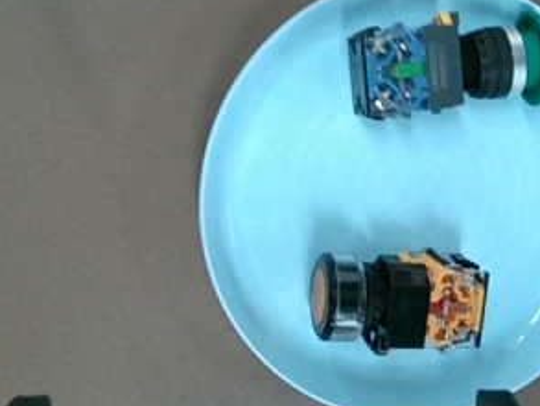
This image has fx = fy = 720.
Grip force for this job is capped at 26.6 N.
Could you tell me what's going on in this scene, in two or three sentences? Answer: Two push-button switches lie on their sides on a round light-blue plate, which sits on a plain brownish surface. One has a blue body and a green cap that runs off the edge of the picture, while the other has an orange body with a black housing and a metallic ring around its orange-toned cap. The dark tips of a gripper show along the bottom edge.
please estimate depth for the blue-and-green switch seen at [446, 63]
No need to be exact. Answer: About 27 cm from the camera.
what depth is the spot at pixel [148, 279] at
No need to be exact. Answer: 30 cm, roughly.
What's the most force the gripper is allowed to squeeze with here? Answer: 26.6 N
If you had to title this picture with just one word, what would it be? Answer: Switches
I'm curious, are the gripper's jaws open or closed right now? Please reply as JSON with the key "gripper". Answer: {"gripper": "open"}
